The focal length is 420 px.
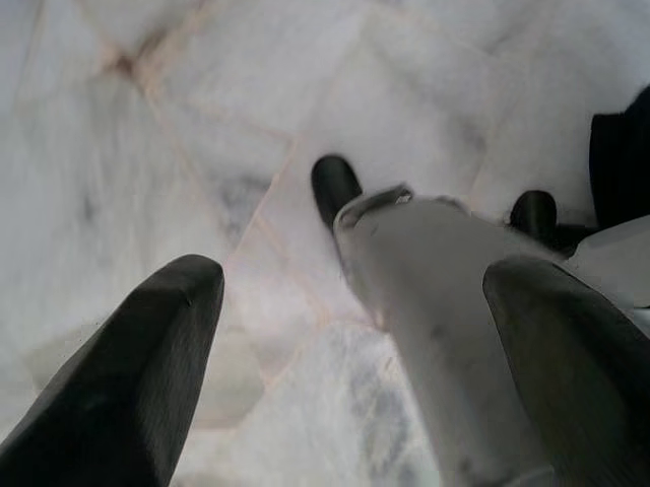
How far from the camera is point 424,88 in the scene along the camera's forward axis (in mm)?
600

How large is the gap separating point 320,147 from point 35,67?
408 millimetres

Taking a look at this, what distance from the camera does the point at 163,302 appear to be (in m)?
0.07

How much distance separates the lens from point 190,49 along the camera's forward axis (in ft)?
1.87

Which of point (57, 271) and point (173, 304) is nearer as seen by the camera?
point (173, 304)

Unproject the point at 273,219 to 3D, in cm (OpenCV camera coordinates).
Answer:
(-8.3, -3.4, 61.2)

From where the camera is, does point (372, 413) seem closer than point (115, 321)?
No

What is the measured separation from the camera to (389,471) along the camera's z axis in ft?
2.28

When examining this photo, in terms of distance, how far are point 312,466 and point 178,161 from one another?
0.53 m

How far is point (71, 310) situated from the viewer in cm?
61.8

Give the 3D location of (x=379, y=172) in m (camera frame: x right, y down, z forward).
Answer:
(0.074, -0.104, 0.613)

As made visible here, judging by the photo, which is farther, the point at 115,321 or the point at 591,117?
the point at 591,117

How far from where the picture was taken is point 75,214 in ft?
1.96

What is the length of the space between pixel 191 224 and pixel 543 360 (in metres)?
0.58

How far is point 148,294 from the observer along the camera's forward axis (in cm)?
7.5

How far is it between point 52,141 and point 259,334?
0.41 meters

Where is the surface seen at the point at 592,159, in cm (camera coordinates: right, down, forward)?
(40.3, -12.7, 62.7)

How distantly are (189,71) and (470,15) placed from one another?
41.0 cm

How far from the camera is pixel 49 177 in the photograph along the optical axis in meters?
0.59

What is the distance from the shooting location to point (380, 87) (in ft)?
1.96

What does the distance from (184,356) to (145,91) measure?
60.1cm
